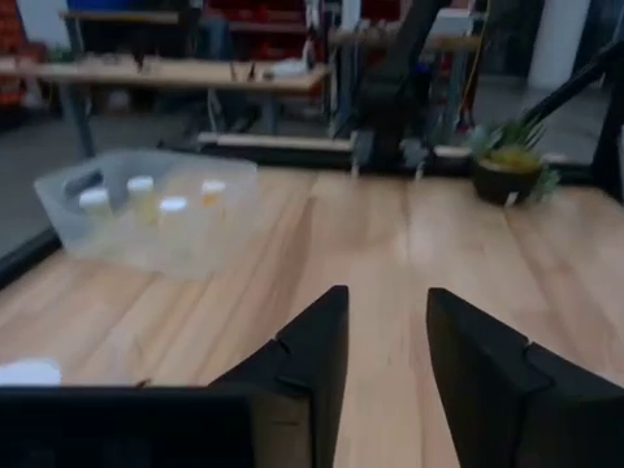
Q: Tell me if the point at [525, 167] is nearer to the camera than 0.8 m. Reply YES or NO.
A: YES
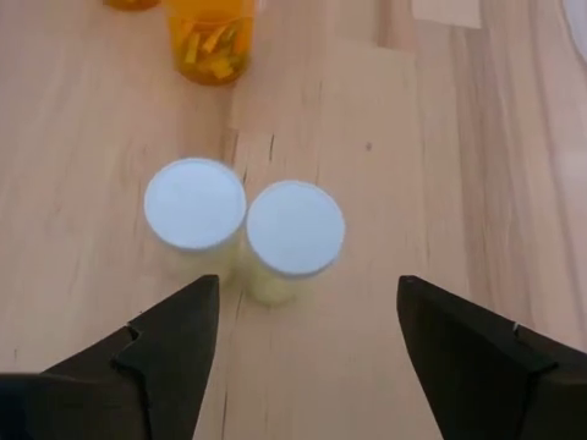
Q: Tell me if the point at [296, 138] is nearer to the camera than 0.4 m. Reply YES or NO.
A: YES
